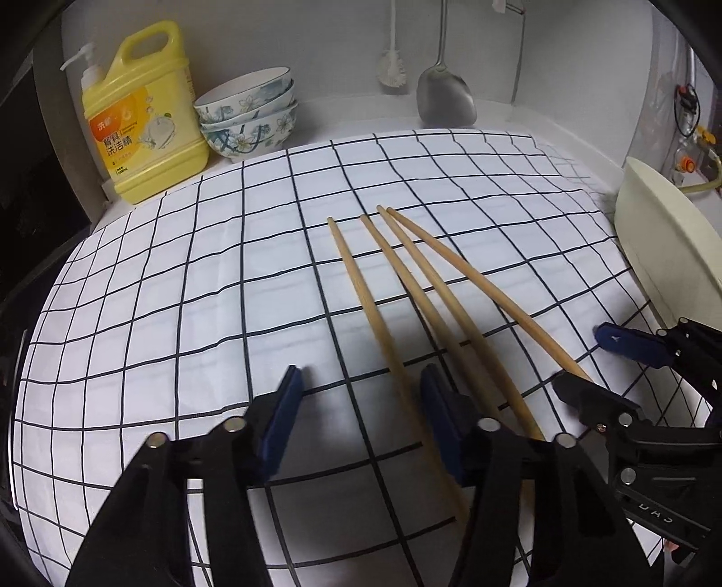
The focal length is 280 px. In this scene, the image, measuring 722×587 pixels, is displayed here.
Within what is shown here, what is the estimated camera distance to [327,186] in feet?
0.732

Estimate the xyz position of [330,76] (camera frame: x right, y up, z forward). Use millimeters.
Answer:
(-43, 318, 292)

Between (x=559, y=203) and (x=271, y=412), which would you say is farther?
(x=559, y=203)

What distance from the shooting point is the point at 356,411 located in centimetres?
11.7

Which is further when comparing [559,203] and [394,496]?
[559,203]

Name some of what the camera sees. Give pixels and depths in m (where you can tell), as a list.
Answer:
- metal spatula [445, 95]: 0.274 m
- checked cloth [203, 280]: 0.165 m
- yellow detergent bottle [140, 122]
- brush [393, 67]: 0.290 m

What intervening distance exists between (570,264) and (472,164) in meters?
0.149

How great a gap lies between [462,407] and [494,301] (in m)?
0.088

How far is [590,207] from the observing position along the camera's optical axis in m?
0.219

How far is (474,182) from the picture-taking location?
0.230 metres

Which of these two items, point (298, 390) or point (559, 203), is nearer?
point (298, 390)

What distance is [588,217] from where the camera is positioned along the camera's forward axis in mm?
207

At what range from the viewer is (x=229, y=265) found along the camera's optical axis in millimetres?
172

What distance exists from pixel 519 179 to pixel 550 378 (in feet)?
0.727

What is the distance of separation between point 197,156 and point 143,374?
261 millimetres

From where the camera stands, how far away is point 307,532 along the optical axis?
8.3 cm

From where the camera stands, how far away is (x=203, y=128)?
0.222 m

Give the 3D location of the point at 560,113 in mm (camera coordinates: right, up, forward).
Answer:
(350, 332, 304)
